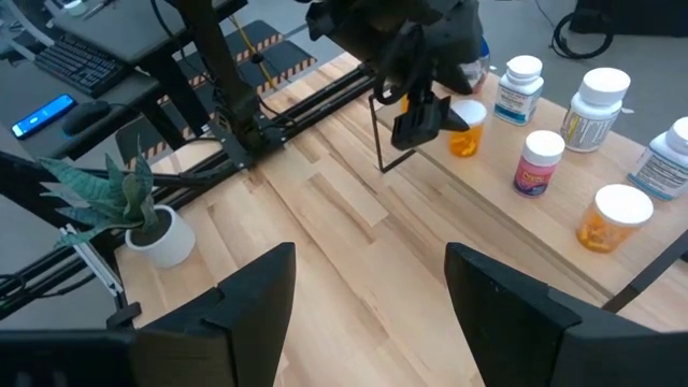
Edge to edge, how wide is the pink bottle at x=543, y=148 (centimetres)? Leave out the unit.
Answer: 3.5
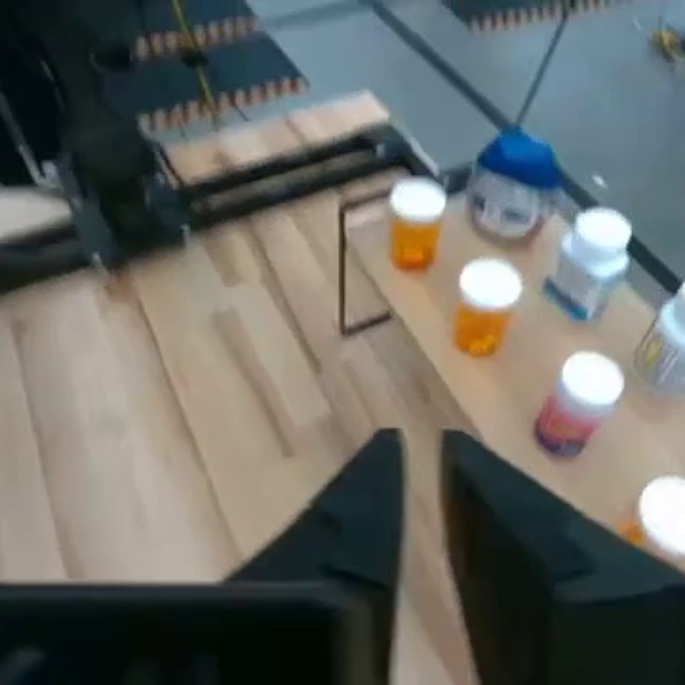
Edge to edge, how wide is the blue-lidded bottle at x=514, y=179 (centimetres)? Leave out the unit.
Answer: 7.0
